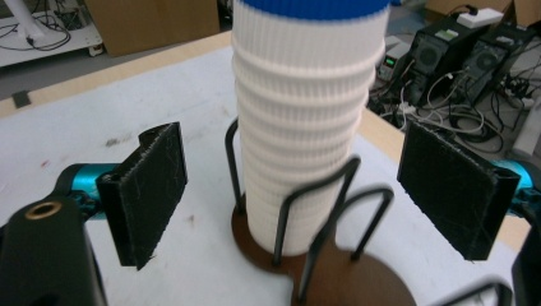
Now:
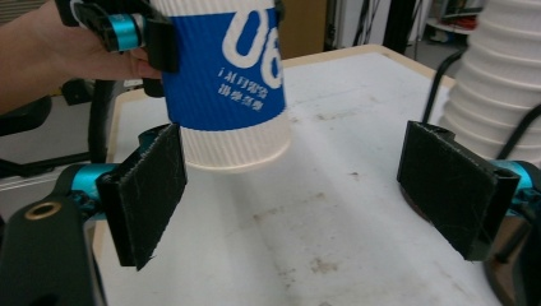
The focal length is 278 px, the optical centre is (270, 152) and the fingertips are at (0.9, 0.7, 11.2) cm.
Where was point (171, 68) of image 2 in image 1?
out of view
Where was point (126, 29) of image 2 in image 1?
out of view
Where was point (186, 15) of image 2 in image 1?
out of view
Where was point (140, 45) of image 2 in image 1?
out of view
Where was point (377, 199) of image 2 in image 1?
[209, 248]
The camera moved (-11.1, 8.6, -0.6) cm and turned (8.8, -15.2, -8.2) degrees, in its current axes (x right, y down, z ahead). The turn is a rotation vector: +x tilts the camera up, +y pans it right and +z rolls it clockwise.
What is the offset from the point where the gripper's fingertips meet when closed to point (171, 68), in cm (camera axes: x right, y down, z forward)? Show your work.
Same point in image 1: out of view, so can't triangulate
Depth by eye: about 13.1 cm
Right of the camera = (x - centre x) * depth / focal length = (171 - 270) * 13.1 / 278 = -4.7 cm
Down from the camera = (y - centre y) * depth / focal length = (68 - 152) * 13.1 / 278 = -4.0 cm
From the fingertips = (right, down, depth) - fingertips = (-4.7, -4.0, 13.1) - (0.9, 0.7, 11.2) = (-5.6, -4.7, 1.9) cm
Is that point where the fingertips would close? no
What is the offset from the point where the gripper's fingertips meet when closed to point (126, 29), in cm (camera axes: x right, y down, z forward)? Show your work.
Same point in image 1: out of view, so can't triangulate
Depth by eye: about 12.5 cm
Right of the camera = (x - centre x) * depth / focal length = (126 - 270) * 12.5 / 278 = -6.5 cm
Down from the camera = (y - centre y) * depth / focal length = (29 - 152) * 12.5 / 278 = -5.5 cm
From the fingertips = (right, down, depth) - fingertips = (-6.5, -5.5, 12.5) - (0.9, 0.7, 11.2) = (-7.4, -6.2, 1.3) cm
Is that point where the fingertips would close? no
